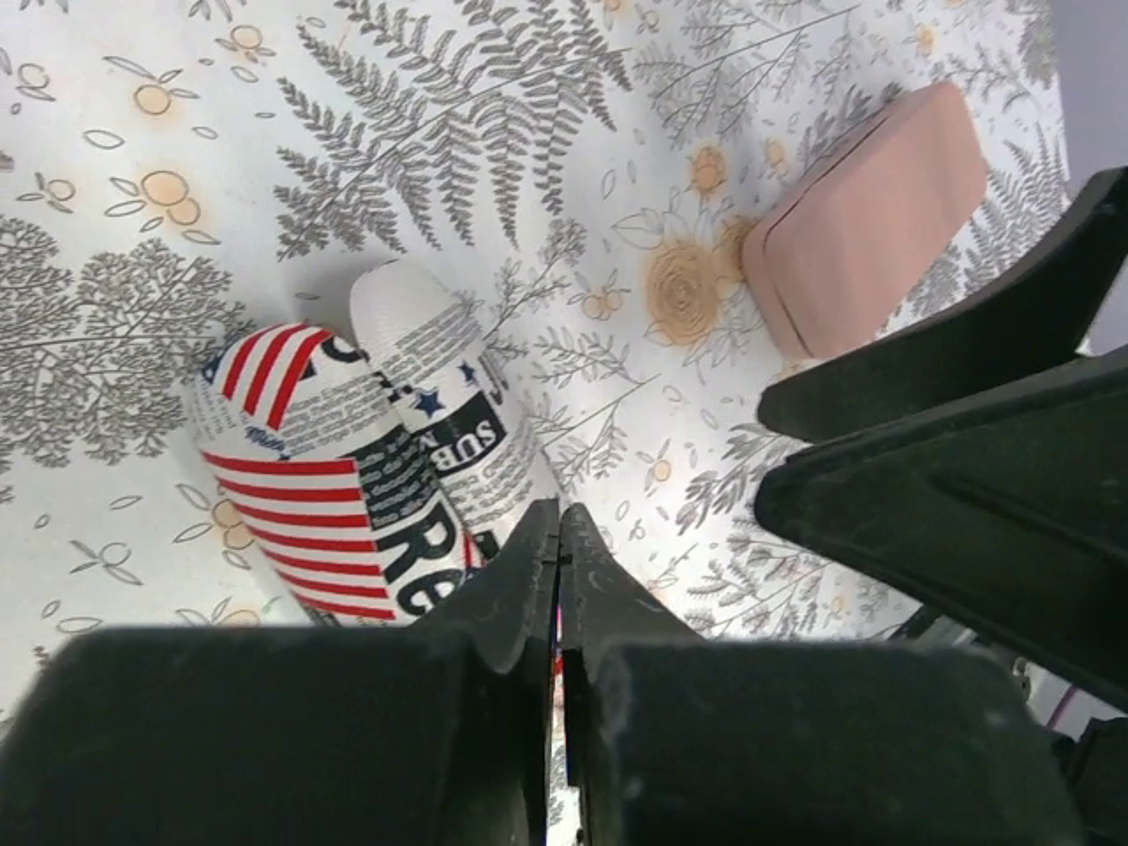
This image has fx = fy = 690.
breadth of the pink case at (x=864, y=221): 7.7 cm
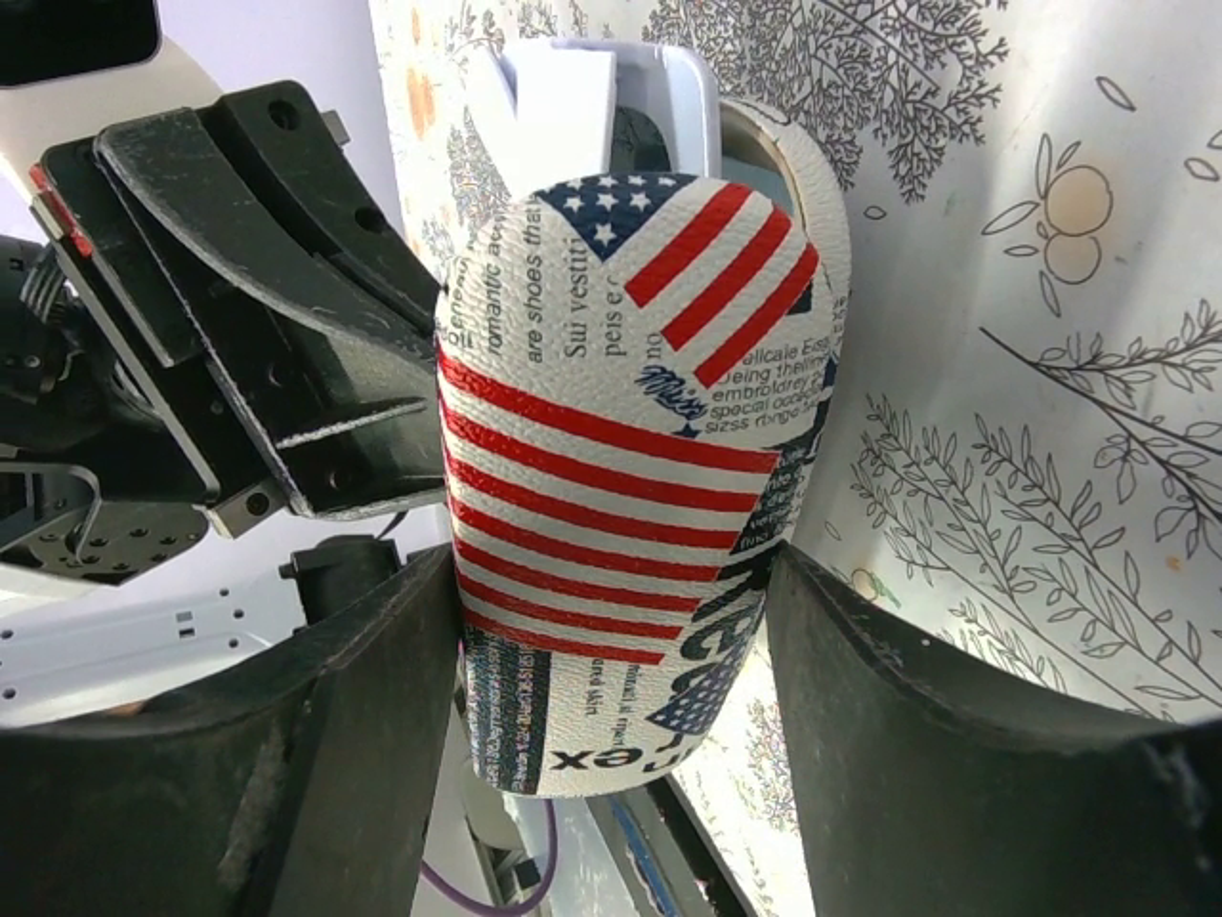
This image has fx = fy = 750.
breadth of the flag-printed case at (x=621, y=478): 5.8 cm
